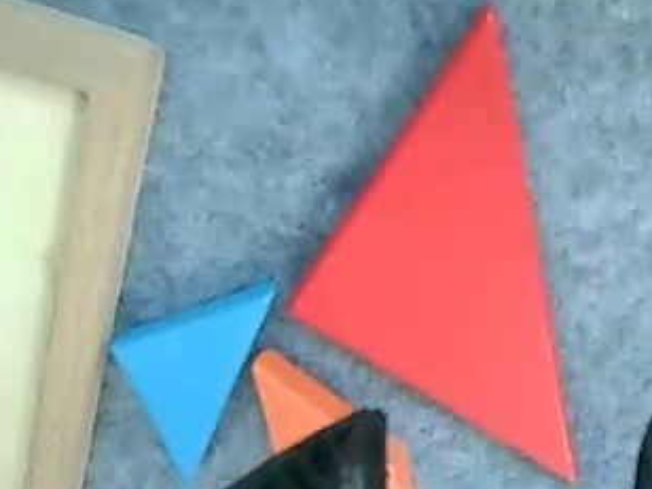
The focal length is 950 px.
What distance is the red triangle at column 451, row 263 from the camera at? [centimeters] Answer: about 17.0 cm
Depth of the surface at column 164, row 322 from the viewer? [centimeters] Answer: about 18.8 cm
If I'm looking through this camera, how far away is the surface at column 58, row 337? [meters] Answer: about 0.188 m
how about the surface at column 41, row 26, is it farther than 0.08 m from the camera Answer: yes
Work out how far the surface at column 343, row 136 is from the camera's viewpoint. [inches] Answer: about 6.8 in
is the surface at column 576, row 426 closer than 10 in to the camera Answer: yes
